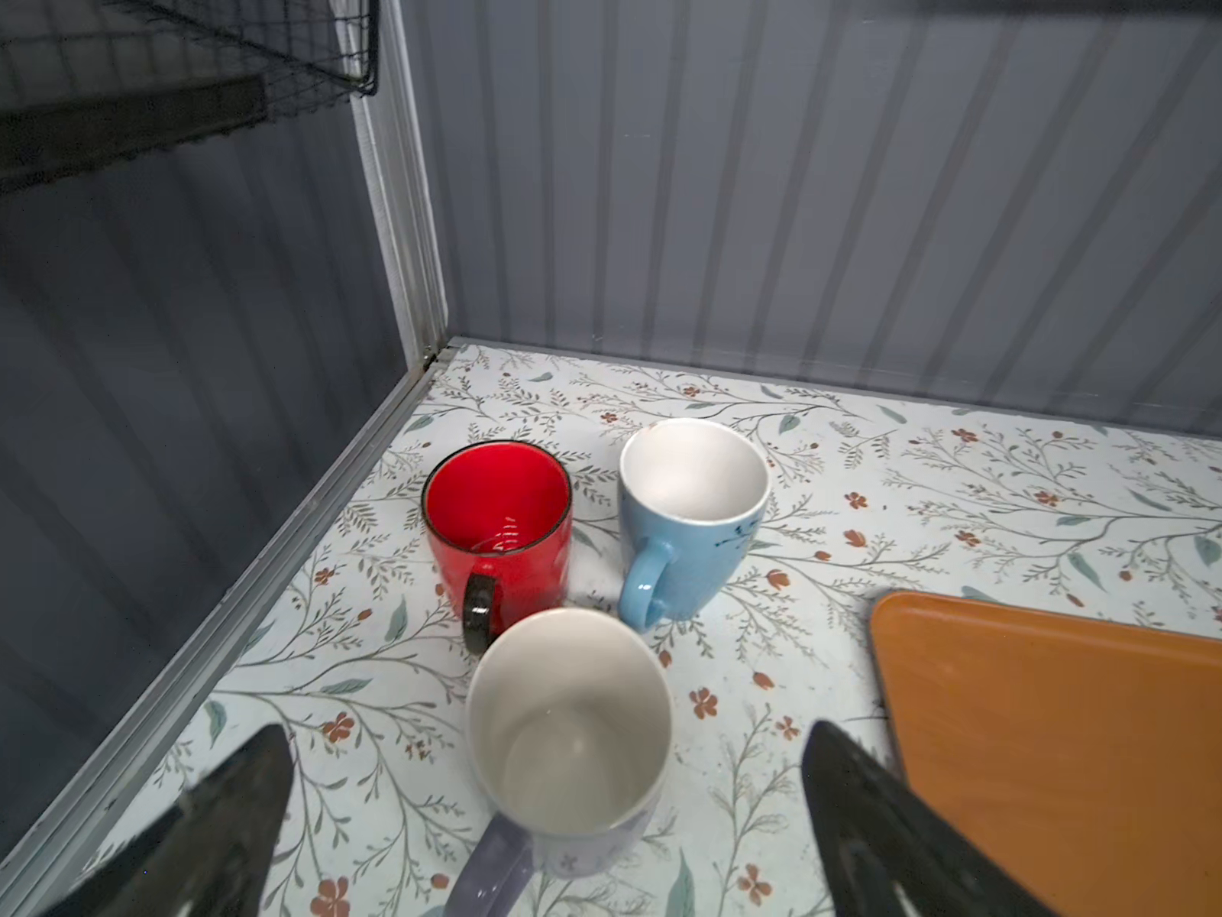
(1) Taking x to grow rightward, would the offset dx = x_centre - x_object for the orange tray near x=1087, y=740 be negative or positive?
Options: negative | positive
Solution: negative
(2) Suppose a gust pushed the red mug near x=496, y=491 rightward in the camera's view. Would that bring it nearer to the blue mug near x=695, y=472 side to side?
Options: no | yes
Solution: yes
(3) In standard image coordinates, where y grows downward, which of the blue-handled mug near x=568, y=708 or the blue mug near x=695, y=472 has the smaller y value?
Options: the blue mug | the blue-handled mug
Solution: the blue mug
